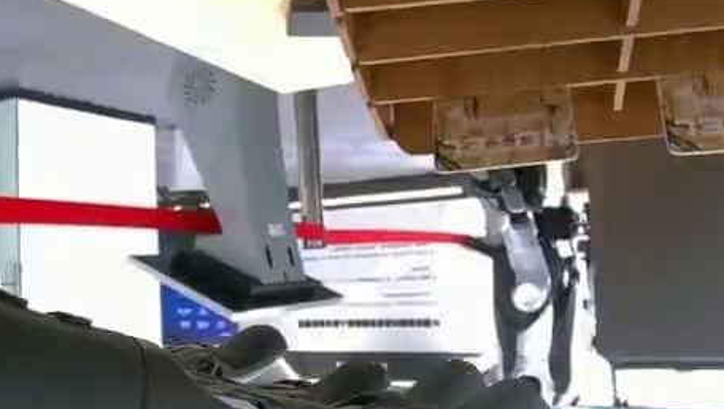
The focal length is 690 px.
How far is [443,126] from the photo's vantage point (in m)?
0.270

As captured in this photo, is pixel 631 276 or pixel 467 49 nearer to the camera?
pixel 467 49

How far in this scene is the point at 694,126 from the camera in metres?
0.244

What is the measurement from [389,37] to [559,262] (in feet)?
6.322

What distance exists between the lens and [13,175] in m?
3.289

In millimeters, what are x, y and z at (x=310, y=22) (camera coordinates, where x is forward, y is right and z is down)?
(494, -37, -131)

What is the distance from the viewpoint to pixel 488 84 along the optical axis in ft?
0.883

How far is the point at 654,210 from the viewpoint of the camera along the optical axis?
0.365 metres

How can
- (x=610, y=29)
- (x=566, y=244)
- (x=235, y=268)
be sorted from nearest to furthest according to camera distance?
(x=610, y=29), (x=235, y=268), (x=566, y=244)

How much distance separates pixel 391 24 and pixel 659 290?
212mm

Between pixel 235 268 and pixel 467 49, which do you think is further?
pixel 235 268

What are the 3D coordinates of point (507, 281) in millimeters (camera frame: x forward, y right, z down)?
(2029, 428, 227)

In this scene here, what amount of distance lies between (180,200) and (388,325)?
11.666ft

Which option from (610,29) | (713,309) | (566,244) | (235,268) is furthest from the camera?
(566,244)

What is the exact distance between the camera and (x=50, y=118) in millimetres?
3484

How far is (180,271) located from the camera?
57.17 inches

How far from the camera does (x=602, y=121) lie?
0.284 meters

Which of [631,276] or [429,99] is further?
[631,276]

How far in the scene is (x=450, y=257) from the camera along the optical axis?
23.437 ft

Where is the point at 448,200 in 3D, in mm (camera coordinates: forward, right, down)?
(6999, 879, -40)

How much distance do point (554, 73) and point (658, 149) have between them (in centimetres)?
13.8

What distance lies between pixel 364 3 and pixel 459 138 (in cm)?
6.6

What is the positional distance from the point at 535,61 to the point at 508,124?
28 mm
